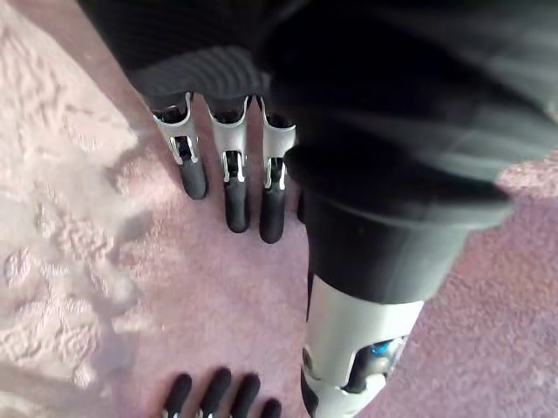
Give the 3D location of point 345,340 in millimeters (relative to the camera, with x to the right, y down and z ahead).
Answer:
(14, 29, 62)

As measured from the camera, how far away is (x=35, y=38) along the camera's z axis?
0.339ft

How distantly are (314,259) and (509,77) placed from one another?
48 millimetres

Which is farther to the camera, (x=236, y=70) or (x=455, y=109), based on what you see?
(x=236, y=70)

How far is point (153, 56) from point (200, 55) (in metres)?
0.011

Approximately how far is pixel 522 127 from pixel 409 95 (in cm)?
2.3

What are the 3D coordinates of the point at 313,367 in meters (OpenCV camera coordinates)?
(0.008, 0.042, 0.073)

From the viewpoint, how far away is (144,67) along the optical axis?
0.067 metres

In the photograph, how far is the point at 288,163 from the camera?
5.8cm

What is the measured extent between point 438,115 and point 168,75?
0.216 feet

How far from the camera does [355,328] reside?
60mm

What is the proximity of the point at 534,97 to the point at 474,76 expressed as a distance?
1.1 cm

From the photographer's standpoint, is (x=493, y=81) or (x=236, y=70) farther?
(x=236, y=70)

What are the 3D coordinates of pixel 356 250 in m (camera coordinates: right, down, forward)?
(0.013, 0.007, 0.051)

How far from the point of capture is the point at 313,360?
2.85 inches

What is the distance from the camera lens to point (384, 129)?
0.135 feet

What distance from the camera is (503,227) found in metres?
0.124

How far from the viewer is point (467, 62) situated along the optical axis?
4.2cm

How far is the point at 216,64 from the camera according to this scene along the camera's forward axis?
66mm

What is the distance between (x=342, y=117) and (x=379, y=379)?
6.1 centimetres
